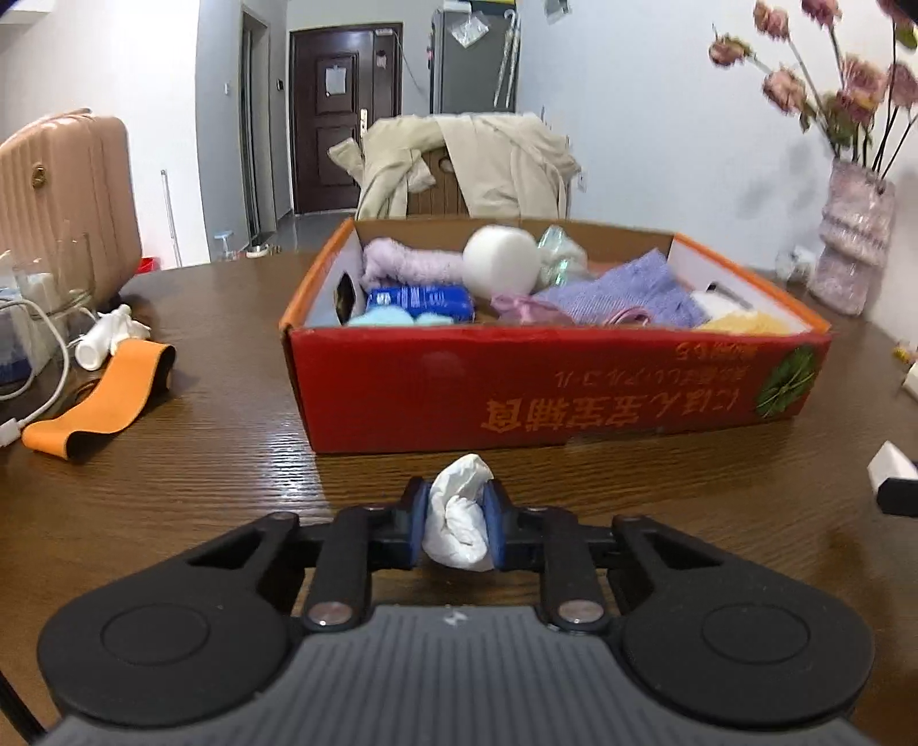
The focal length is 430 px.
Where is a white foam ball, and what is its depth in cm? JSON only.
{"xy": [501, 259], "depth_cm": 31.2}
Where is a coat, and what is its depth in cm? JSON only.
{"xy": [470, 167], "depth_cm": 92.8}
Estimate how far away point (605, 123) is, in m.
1.367
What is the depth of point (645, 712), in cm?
3.6
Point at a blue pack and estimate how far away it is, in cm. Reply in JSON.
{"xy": [419, 298], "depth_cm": 30.5}
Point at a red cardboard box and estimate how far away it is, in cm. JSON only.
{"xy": [545, 391], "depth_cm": 19.5}
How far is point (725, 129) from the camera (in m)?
0.758
